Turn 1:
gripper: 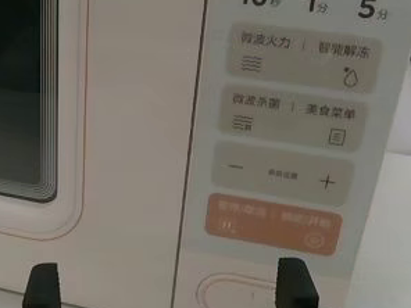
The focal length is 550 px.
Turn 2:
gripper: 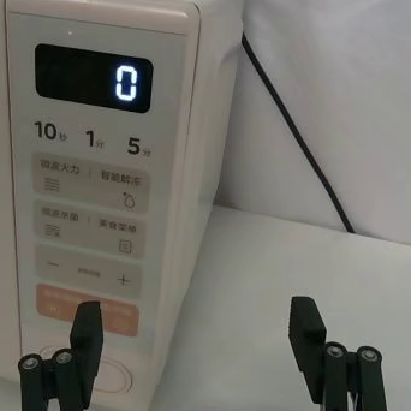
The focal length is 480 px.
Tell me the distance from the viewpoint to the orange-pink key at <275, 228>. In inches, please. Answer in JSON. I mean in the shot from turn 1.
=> {"result_in": 9.7}
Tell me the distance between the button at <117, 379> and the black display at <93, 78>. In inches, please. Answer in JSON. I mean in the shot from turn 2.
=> {"result_in": 7.0}
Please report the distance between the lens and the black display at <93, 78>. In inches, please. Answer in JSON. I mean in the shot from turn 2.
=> {"result_in": 8.0}
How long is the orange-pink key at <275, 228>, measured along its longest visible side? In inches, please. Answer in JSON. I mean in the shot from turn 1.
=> {"result_in": 2.3}
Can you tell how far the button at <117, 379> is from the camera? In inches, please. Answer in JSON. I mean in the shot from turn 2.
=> {"result_in": 10.8}
